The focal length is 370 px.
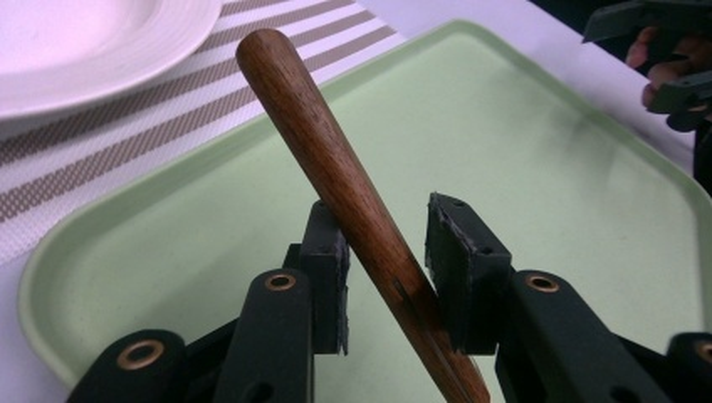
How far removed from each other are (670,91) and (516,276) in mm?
240

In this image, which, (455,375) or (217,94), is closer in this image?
(455,375)

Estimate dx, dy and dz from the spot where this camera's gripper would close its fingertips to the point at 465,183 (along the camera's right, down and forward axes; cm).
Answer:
(5.7, -1.8, 10.8)

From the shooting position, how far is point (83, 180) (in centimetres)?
14.5

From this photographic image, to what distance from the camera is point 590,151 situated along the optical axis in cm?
29.7

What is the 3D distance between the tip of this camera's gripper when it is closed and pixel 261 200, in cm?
7.4

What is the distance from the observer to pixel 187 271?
13.7 centimetres

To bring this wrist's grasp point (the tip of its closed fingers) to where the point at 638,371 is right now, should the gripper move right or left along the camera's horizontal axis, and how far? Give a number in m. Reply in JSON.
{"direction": "right", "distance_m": 0.029}

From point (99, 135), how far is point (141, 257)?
65 millimetres

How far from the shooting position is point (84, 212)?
125 mm

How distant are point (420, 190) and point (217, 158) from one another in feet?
0.35

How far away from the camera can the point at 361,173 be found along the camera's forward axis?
0.275 ft

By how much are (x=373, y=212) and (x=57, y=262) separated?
0.361ft

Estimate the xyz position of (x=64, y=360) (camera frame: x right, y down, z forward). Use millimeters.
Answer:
(-83, 45, 104)

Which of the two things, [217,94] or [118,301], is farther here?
[217,94]

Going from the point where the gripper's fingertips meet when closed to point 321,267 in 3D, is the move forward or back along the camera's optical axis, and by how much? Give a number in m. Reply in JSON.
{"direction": "back", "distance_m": 0.040}

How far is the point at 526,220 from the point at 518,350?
0.561ft

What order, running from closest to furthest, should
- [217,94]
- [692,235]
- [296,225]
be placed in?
[296,225]
[217,94]
[692,235]

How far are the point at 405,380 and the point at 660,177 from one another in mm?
309

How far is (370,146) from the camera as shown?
0.688 feet

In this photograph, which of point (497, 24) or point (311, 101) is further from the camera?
point (497, 24)

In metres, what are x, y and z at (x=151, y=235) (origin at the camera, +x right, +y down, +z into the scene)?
(-0.079, 0.013, 0.140)

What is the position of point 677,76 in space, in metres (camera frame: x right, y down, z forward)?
(0.266, -0.104, 0.300)

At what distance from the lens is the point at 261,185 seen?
0.556ft

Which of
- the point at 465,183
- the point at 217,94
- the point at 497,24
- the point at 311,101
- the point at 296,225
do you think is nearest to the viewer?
the point at 311,101

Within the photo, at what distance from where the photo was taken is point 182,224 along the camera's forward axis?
0.15 meters

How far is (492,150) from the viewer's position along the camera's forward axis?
0.25m
